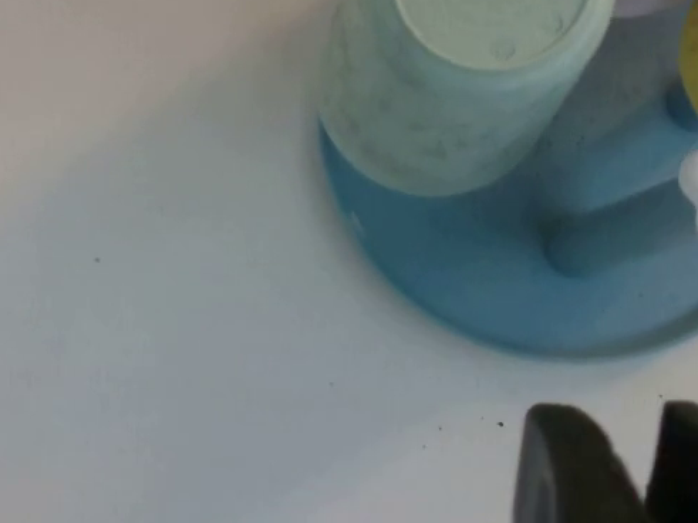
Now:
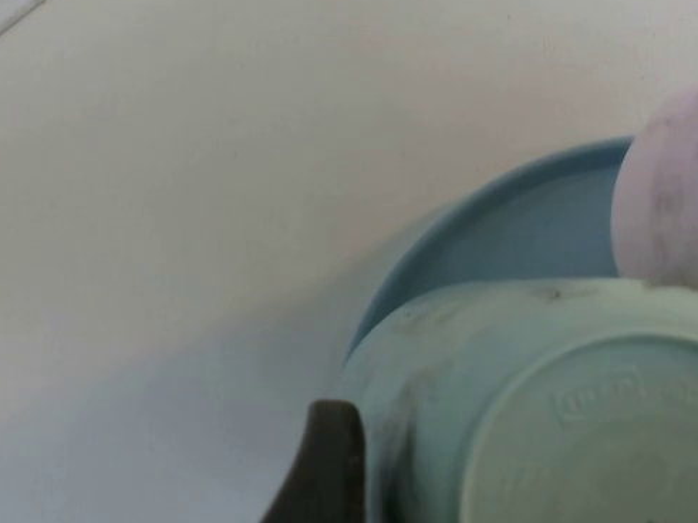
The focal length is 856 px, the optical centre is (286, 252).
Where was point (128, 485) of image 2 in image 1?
[178, 192]
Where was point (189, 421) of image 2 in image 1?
[215, 142]
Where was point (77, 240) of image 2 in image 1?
[110, 23]
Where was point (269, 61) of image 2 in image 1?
out of view
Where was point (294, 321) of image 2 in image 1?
[282, 61]
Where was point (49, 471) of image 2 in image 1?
[118, 190]
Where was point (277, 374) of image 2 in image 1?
[274, 100]
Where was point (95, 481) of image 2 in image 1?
[153, 192]
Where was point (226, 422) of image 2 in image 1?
[242, 139]
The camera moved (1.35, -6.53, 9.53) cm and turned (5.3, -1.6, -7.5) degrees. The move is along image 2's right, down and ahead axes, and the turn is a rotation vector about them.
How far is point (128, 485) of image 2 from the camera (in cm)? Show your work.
Same point in image 1: (178, 192)
Lens distortion: small
Without the rotation = (178, 192) rotated by (-5.3, 1.6, 7.5) degrees = (206, 259)
Parallax in y = 259 − 485 = -226 px
Pixels from centre = 259 − 252 = 7 px
Depth = (focal length × move down − pixels from centre × move ahead) / parallax = (856 × (-6.53) − 7 × 9.53) / (-226) = (-5589.68 − 66.71) / (-226) = -5656.39 / (-226) = 25.0 cm
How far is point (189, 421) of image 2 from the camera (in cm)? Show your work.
Same point in image 1: (215, 142)
Lens distortion: small
Without the rotation = (215, 142) rotated by (-5.3, 1.6, 7.5) degrees = (249, 215)
Parallax in y = 215 − 421 = -206 px
Pixels from centre = 215 − 252 = -37 px
Depth = (focal length × move down − pixels from centre × move ahead) / parallax = (856 × (-6.53) − (-37) × 9.53) / (-206) = (-5589.68 − (-352.61)) / (-206) = -5237.07 / (-206) = 25.4 cm
